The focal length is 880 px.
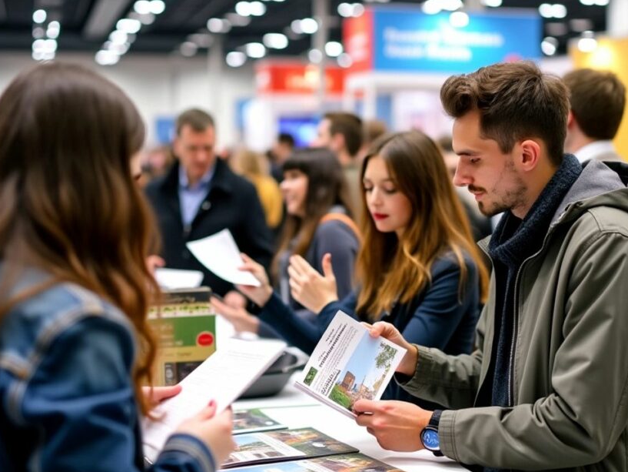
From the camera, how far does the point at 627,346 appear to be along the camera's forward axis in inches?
66.1

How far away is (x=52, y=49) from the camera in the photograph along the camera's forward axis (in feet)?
72.0

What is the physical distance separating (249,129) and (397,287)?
15.2 meters

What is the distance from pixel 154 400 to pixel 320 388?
1.54 ft

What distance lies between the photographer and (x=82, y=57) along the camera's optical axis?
22.7 meters

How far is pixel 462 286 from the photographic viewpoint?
8.35 feet

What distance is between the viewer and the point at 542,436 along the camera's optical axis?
1.69m

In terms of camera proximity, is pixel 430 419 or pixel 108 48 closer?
pixel 430 419

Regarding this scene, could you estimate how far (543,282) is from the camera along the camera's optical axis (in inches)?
71.7

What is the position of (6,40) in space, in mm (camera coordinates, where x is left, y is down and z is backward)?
(6875, -4365, -19651)

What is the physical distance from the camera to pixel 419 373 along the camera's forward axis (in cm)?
216

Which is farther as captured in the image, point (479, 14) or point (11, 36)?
point (11, 36)

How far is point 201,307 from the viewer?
241cm

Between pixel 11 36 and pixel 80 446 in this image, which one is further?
pixel 11 36

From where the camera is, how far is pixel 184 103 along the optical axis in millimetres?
23833

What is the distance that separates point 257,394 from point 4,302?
5.34ft

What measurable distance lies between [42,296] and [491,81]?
118cm

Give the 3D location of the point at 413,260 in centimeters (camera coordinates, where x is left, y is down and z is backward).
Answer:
(-29, 7, -259)

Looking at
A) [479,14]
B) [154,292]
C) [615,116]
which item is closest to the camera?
[154,292]

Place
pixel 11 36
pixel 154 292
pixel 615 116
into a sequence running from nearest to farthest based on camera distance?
pixel 154 292 < pixel 615 116 < pixel 11 36

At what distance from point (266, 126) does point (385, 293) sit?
44.7 feet

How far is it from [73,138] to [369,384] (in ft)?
3.31

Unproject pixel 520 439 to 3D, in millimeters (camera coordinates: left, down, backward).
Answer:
(-405, 399, -1719)
